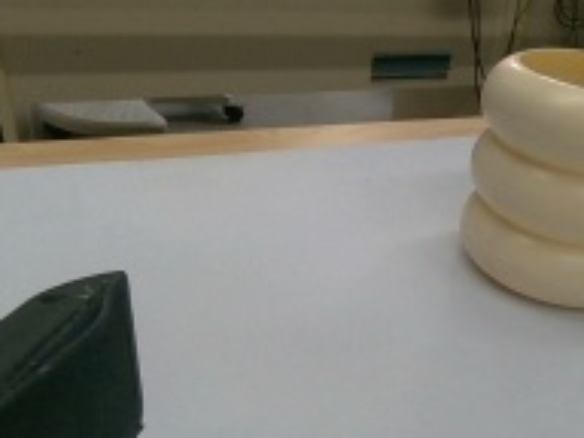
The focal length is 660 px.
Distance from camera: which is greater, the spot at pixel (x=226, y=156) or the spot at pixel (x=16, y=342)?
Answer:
spot at pixel (x=226, y=156)
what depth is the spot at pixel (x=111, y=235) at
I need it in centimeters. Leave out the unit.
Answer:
33.7
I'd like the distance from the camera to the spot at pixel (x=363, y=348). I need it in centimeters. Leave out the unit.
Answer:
26.2
